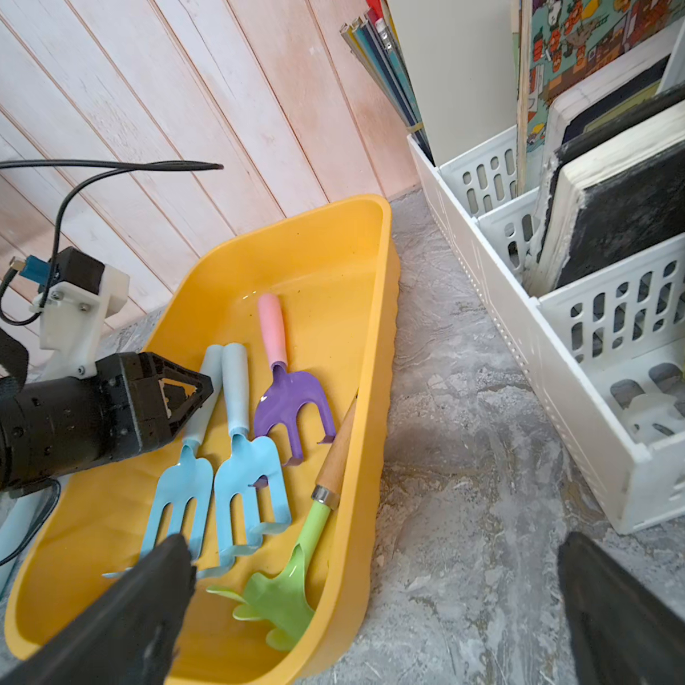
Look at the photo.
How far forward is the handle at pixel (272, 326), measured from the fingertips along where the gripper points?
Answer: 0.288 metres.
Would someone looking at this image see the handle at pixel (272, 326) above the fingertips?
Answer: Yes.
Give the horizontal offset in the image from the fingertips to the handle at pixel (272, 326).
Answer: 0.110 metres to the left.
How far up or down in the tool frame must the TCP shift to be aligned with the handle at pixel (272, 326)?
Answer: 0.076 metres down.
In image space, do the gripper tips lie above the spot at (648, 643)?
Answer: Yes.
